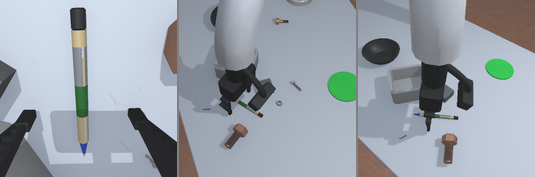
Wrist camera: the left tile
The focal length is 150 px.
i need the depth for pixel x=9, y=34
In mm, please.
96

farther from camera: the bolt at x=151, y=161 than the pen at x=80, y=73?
yes

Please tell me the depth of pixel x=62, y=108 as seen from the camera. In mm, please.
120

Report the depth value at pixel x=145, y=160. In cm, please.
14.7

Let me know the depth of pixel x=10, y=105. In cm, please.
11.8

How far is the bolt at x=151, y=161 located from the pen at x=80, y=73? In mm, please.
109

